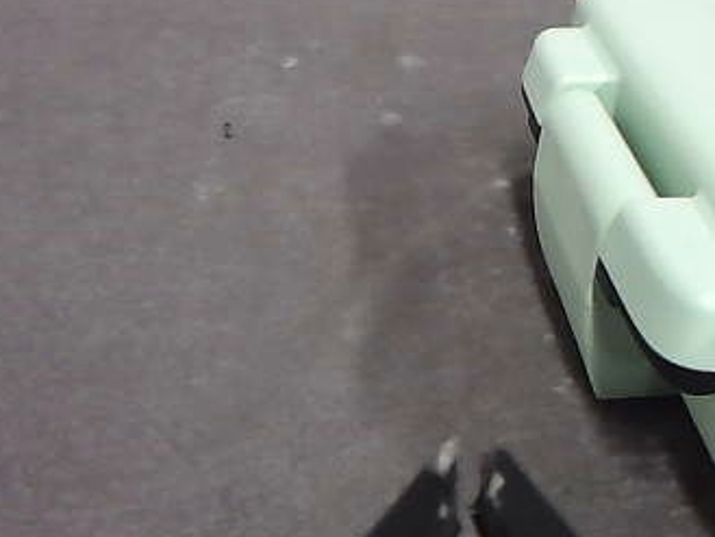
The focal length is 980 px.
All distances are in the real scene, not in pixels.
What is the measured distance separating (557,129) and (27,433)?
0.185m

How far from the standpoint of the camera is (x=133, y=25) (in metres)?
0.561

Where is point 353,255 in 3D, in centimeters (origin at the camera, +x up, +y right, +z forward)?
(0.5, -0.2, 37.3)

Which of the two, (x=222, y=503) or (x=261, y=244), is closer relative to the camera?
(x=222, y=503)

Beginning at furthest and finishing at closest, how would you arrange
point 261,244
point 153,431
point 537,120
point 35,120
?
point 35,120
point 261,244
point 537,120
point 153,431

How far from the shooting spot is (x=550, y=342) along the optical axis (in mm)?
329

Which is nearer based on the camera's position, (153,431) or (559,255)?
(153,431)

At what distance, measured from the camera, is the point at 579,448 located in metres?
0.289

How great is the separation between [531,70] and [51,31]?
0.989 feet

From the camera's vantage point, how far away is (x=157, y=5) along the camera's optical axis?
589 mm

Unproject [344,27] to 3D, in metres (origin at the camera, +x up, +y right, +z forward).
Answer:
(0.138, -0.007, 0.565)

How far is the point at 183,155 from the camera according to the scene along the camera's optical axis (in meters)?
0.435

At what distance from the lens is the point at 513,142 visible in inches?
17.75

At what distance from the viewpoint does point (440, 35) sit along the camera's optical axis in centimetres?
55.8

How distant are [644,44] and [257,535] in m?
0.200

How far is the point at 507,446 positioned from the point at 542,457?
0.42 inches

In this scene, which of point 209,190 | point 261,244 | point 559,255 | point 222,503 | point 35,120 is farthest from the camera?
point 35,120

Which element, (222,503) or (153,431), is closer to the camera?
(222,503)

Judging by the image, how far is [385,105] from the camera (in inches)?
18.91

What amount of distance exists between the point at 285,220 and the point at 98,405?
11.6 centimetres

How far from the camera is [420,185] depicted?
418mm

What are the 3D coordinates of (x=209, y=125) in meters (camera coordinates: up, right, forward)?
(0.066, -0.067, 0.461)

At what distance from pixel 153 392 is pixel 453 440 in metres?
0.093
